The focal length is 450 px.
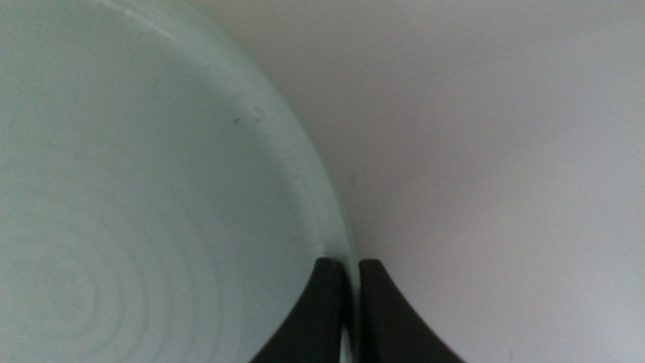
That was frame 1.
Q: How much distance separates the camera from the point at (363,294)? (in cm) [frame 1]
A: 10.1
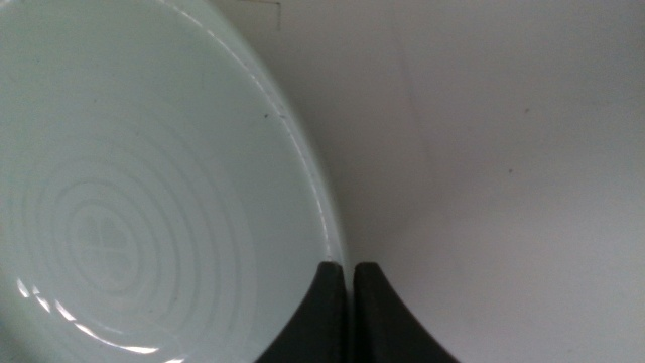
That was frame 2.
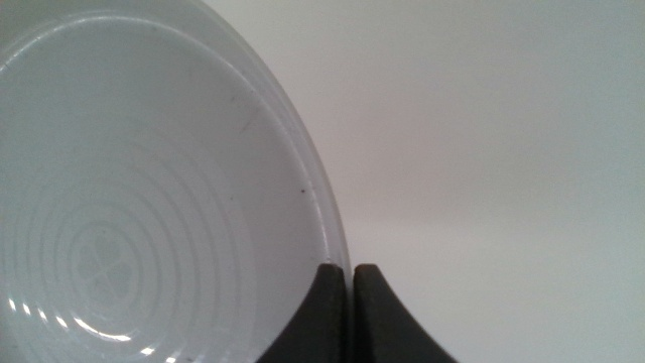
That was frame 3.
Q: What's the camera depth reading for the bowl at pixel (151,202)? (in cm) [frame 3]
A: 14.3
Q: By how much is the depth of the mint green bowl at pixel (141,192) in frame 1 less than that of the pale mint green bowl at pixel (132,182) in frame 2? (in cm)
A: 3.4
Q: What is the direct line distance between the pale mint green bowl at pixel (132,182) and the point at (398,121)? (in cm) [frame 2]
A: 9.6
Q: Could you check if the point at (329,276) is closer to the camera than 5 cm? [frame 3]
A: no
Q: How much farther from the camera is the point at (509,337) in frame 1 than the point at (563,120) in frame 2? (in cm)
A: 2.2
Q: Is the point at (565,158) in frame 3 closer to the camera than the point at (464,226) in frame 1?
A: no
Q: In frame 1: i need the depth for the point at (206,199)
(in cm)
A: 12.5
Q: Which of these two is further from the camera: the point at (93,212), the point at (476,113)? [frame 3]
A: point at (476,113)
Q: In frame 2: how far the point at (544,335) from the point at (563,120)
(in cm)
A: 5.8
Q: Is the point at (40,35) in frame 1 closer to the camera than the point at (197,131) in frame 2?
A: yes
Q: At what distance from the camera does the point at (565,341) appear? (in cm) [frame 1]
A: 13.1
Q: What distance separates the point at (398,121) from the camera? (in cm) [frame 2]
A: 12.3
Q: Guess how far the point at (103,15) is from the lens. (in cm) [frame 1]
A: 11.6
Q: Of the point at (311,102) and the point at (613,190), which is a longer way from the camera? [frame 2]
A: point at (311,102)
